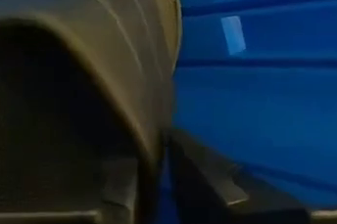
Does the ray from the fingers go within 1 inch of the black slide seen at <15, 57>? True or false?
False
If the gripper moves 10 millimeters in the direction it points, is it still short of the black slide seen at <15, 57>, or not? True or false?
True
